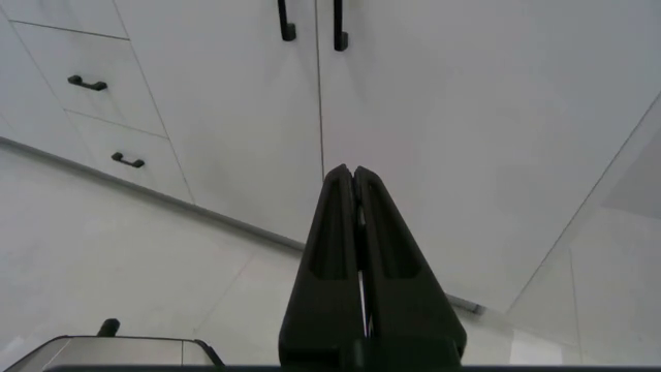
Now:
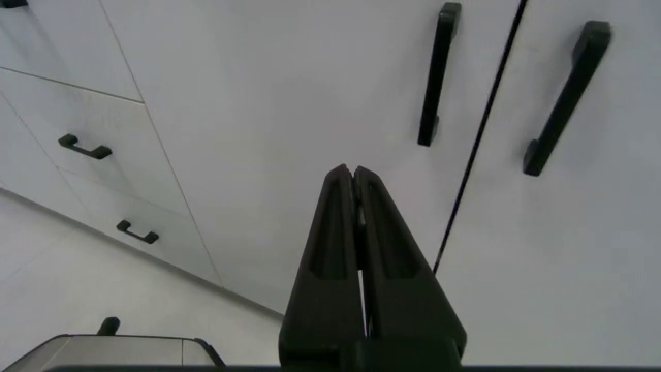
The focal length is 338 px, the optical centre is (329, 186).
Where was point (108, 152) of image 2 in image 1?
[105, 86]
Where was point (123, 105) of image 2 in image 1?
[114, 43]
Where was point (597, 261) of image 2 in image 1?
[398, 116]
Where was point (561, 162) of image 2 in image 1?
[357, 45]
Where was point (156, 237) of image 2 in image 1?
[142, 163]
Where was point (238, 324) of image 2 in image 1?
[207, 238]
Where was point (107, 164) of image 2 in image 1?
[104, 96]
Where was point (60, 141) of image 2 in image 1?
[69, 79]
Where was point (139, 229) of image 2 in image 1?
[129, 157]
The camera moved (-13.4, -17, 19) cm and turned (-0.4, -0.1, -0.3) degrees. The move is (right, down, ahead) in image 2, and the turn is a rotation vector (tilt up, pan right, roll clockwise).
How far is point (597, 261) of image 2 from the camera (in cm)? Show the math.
Same point in image 1: (398, 116)
Lens distortion: small
Corrected for the turn = (398, 116) rotated by (0.4, 0.1, 0.3) degrees = (399, 114)
Parallax in x = 399 - 597 = -198 px
Pixels from centre = 399 - 329 = 70 px
Depth = (focal length * move right - pixels from centre * move ahead) / parallax = (338 * (-13.4) - 70 * 19) / (-198) = (-4529.2 - 1330) / (-198) = -5859.2 / (-198) = 29.6 cm
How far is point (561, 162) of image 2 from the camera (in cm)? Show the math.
Same point in image 1: (357, 45)
Lens distortion: small
Corrected for the turn = (357, 45) rotated by (0.4, 0.1, 0.3) degrees = (358, 42)
Parallax in x = 358 - 561 = -203 px
Pixels from centre = 358 - 329 = 29 px
Depth = (focal length * move right - pixels from centre * move ahead) / parallax = (338 * (-13.4) - 29 * 19) / (-203) = (-4529.2 - 551) / (-203) = -5080.2 / (-203) = 25.0 cm
